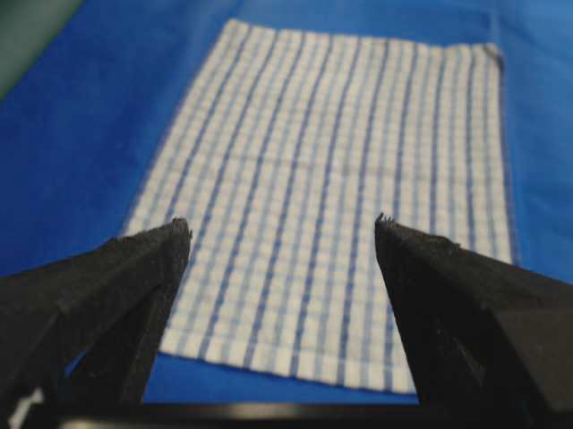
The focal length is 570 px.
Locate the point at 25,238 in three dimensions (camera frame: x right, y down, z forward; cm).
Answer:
(-16.6, 1.8, 37.6)

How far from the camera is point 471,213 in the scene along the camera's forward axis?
39.0 centimetres

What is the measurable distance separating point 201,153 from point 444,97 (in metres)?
0.213

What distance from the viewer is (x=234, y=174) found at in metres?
0.419

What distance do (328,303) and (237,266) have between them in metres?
0.063

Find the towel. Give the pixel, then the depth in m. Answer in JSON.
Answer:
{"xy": [331, 178], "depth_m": 0.416}

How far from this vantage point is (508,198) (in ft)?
1.315

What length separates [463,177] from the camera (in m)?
0.415

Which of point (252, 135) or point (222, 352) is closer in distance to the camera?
point (222, 352)

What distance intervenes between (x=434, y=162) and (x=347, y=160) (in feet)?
0.213

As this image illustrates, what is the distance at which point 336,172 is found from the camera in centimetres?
42.0

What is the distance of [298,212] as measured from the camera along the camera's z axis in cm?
39.2

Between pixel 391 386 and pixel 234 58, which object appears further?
pixel 234 58

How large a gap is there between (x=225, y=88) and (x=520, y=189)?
0.252 meters

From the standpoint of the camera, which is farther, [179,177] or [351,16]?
[351,16]

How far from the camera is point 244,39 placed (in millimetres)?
549

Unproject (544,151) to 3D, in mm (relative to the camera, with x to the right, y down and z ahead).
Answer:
(207, -46, 437)

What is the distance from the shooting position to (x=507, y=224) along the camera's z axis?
383 millimetres
